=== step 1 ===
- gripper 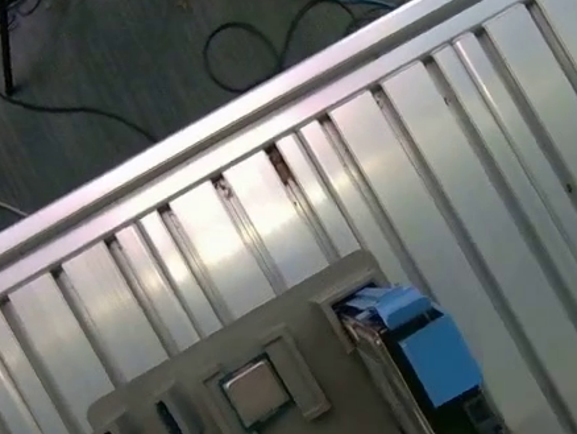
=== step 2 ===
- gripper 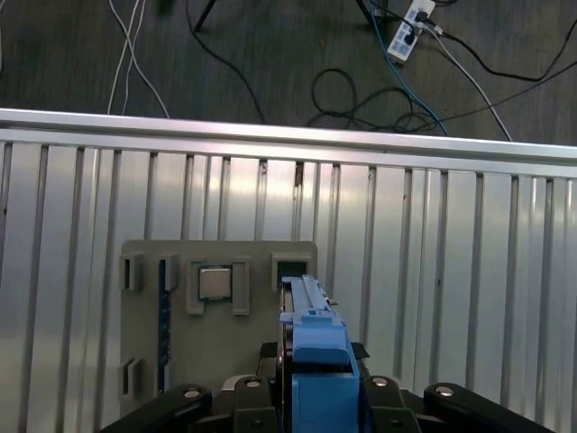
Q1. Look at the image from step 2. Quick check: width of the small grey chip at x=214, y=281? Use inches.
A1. 1.3 inches

